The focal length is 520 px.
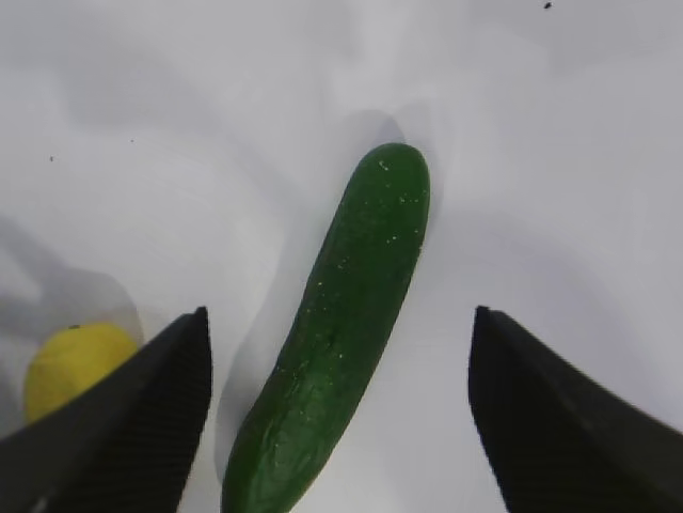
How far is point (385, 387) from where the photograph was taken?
0.251 meters

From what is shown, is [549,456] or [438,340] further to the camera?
[438,340]

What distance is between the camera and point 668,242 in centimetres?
26.1

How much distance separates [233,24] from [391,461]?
0.736ft

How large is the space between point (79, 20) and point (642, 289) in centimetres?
30.5

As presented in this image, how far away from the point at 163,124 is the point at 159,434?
8.26 inches

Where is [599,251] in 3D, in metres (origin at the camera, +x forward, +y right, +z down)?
(0.260, 0.126, 0.007)

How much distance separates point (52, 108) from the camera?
0.255 metres

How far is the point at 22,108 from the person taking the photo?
0.255 meters

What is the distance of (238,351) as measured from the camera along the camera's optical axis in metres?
0.250

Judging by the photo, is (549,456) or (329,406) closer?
(549,456)

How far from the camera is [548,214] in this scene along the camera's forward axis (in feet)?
0.853

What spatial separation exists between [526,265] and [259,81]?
15.9 cm

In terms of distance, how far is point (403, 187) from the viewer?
0.739 ft

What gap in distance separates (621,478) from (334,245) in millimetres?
171

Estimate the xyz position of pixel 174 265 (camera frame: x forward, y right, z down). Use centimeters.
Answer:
(25.2, -8.1, 1.4)

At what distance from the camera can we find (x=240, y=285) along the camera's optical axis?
0.252 m

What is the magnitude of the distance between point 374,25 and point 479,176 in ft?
0.301

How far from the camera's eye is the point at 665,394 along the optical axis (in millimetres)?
256

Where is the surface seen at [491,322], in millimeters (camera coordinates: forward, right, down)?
(109, 31, 18)

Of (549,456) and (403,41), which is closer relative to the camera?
(549,456)
